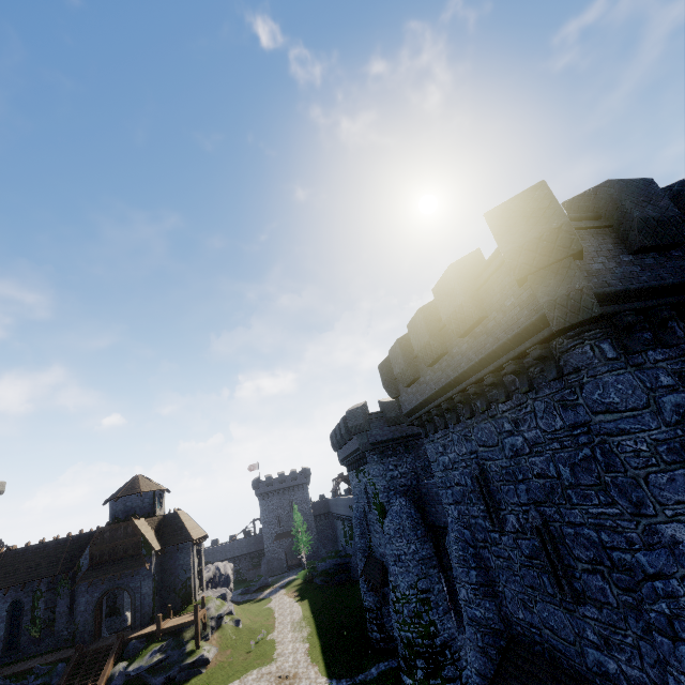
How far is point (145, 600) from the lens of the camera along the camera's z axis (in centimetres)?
3166

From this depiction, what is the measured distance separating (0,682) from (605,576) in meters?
41.1

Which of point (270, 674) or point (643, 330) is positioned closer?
point (643, 330)

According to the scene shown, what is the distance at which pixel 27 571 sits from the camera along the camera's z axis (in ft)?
110

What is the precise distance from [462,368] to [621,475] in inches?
185

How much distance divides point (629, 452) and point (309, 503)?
70.6 meters

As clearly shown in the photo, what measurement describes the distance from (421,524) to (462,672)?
7547 mm

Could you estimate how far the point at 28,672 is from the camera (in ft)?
87.6

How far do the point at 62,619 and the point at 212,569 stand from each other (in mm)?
14318

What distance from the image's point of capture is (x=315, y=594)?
145ft

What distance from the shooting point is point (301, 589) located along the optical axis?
159ft

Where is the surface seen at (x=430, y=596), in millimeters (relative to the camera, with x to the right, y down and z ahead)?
(5394, 15528, 20922)

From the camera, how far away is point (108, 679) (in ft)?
84.3

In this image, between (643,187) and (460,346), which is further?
(460,346)

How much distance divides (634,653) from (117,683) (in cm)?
3483

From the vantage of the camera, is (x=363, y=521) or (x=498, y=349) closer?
(x=498, y=349)

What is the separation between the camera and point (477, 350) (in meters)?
9.95

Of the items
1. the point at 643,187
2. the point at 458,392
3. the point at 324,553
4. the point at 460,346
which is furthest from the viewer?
the point at 324,553

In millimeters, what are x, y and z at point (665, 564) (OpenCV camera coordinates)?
(5745, 3954, 6098)

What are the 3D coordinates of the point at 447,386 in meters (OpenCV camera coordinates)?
(3.67, 1.55, 11.91)

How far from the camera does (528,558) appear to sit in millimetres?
9789

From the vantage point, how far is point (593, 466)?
7.37 metres

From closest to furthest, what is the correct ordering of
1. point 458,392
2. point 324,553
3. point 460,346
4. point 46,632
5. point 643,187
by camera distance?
point 643,187
point 460,346
point 458,392
point 46,632
point 324,553
